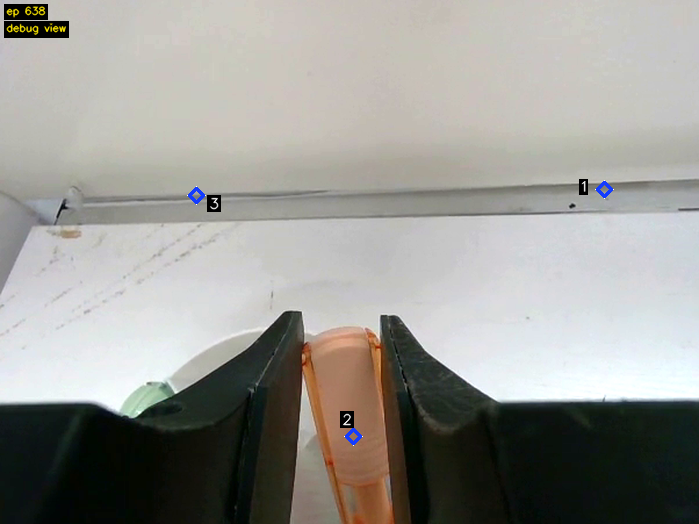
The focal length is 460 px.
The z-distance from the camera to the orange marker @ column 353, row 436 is one hundred fifty-one millimetres.
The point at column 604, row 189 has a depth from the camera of three hundred four millimetres.
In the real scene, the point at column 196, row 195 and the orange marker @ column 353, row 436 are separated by three hundred thirty-one millimetres, point to point.
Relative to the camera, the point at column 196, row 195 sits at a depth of four hundred twenty-four millimetres.
